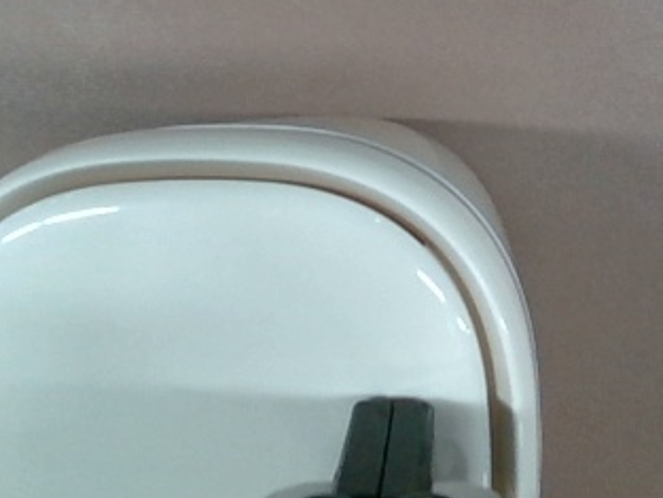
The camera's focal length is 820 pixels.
Query: closer to camera: the trash can at (170, 361) or pixel (128, 87)?
(1) pixel (128, 87)
(2) the trash can at (170, 361)
Result: 2
Query: What's the spatial distance between the trash can at (170, 361) and pixel (128, 87)?
(1) 16.3 centimeters
(2) 31.4 centimeters
(3) 117.6 centimeters
(4) 60.8 centimeters
Result: 1
Query: What depth would a depth sensor at the camera report for pixel (225, 73)?
(1) 177.2 centimeters
(2) 53.9 centimeters
(3) 97.8 centimeters
(4) 29.8 centimeters
Result: 4
Query: how about pixel (403, 3), is it farther than 40 centimeters from the camera
(1) Yes
(2) No
Result: 2
Query: distance from camera to pixel (378, 388)?
(1) 8.6 centimeters
(2) 4.5 centimeters
(3) 16.5 centimeters
Result: 3
Query: Identify the one closer to the camera: pixel (384, 374) or pixel (649, 371).
(1) pixel (384, 374)
(2) pixel (649, 371)
Result: 1
Query: Pixel (422, 456) — depth?
(1) 13.3 centimeters
(2) 7.5 centimeters
Result: 1
